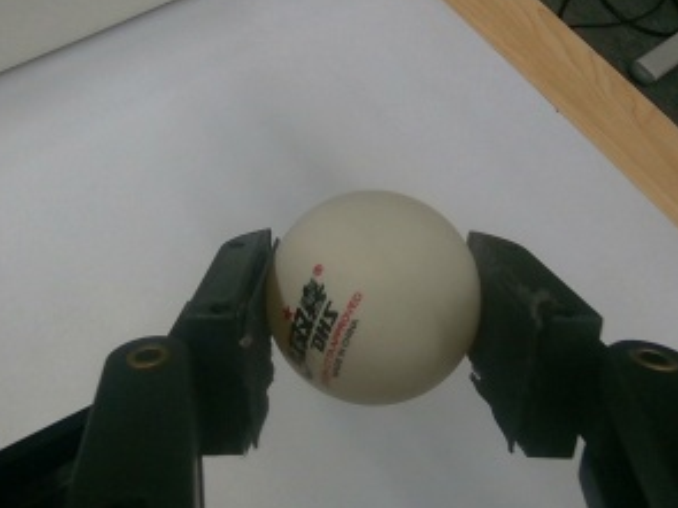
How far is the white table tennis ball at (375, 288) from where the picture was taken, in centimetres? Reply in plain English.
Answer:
The z-distance from the camera to the white table tennis ball at (375, 288) is 8.1 centimetres.
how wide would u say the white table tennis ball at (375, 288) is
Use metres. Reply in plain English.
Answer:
To fit around the white table tennis ball at (375, 288), the fingers should spread 0.038 metres.
